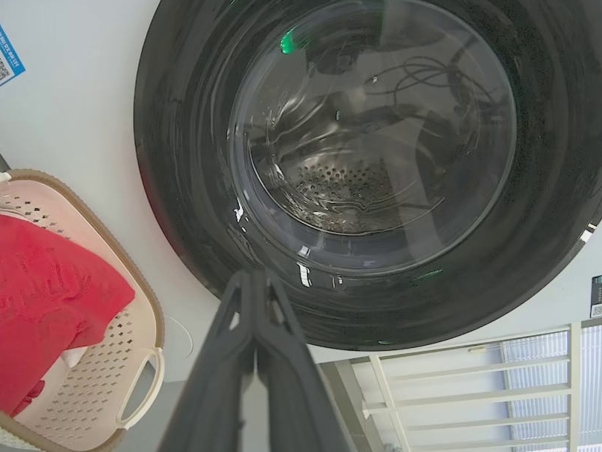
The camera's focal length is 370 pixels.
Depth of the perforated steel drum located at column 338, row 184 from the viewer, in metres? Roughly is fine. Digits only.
0.43

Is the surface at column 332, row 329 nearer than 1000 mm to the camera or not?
yes

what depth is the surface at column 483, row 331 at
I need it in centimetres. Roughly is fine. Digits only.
48

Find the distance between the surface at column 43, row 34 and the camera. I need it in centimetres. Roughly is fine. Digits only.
34

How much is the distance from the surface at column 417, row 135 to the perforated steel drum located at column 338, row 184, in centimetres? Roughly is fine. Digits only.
10

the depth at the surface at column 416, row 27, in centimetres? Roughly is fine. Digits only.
33

